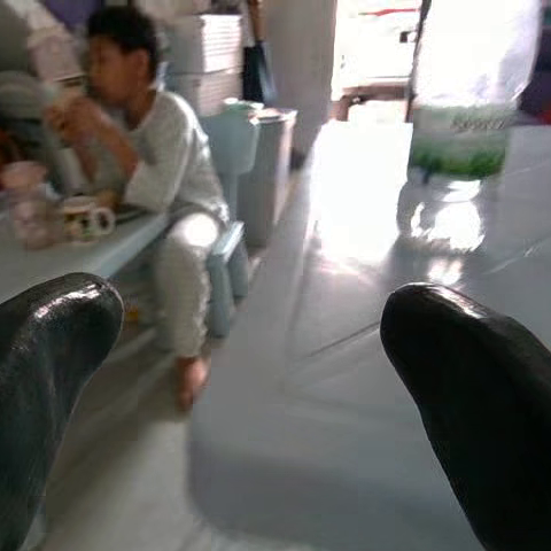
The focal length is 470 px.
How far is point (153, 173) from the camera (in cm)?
119.9
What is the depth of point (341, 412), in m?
0.179
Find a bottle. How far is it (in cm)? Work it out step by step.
Pixel: (478, 51)
Endpoints: (414, 82), (518, 97)
Span in pixels = √((518 - 414)² + (97 - 82)²) = 105 px
Physical span ≈ 6.4 cm
Depth = focal length · physical span / span in pixels = 470 · 6.4 / 105 = 28.6 cm
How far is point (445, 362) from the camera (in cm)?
8.1
